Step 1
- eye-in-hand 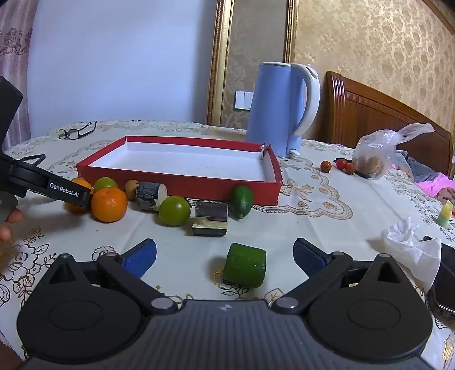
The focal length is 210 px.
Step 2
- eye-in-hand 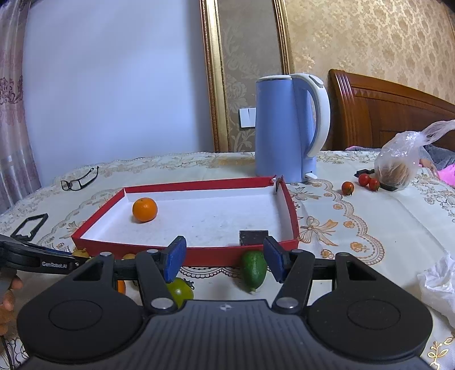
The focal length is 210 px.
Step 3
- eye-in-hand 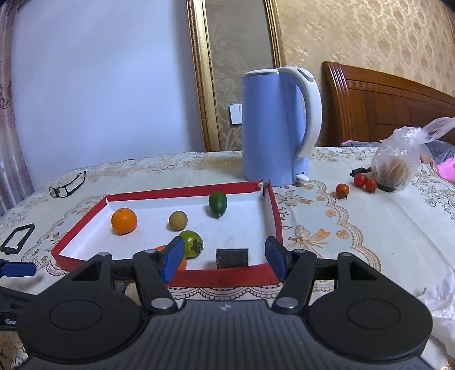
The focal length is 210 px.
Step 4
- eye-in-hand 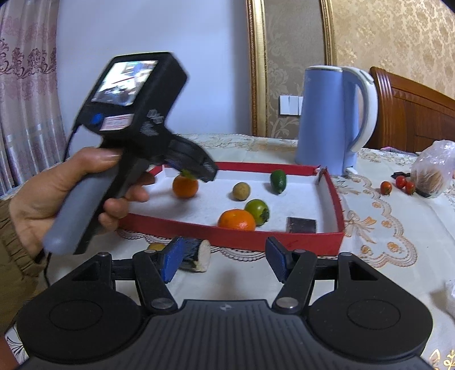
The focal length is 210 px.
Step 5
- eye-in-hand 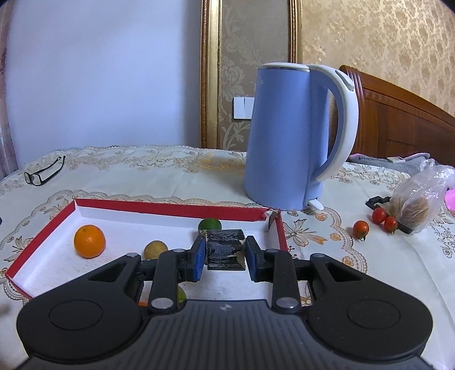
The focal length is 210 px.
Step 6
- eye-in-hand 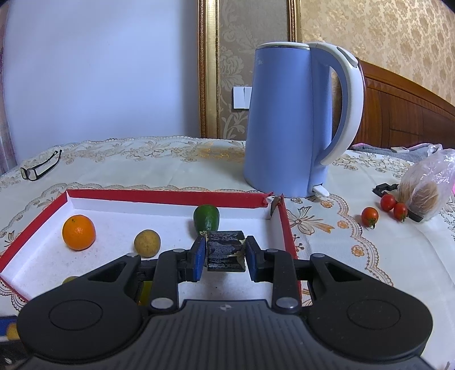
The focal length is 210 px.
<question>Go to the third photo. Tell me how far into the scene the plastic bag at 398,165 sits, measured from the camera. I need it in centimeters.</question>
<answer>29.7 centimeters</answer>
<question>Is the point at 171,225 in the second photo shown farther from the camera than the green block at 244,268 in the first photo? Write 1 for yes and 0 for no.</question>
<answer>1</answer>
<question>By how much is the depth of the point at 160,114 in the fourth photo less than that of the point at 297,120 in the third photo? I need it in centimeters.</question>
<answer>22.5 centimeters</answer>
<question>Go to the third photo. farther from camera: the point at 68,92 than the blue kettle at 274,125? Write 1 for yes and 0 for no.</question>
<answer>1</answer>
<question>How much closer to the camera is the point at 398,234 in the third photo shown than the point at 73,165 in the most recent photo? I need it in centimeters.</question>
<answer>22.6 centimeters</answer>
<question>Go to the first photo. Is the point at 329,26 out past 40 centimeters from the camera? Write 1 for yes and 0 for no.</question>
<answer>1</answer>
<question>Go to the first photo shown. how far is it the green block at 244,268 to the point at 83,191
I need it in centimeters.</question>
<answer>16.5 centimeters</answer>
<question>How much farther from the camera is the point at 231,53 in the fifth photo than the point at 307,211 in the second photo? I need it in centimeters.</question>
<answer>38.5 centimeters</answer>
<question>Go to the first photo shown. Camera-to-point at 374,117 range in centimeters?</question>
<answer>103.2 centimeters</answer>
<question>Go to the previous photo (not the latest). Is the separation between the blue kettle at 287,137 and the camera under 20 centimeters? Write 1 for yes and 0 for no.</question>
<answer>0</answer>
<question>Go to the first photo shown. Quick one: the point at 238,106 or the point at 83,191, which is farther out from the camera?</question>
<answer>the point at 238,106</answer>
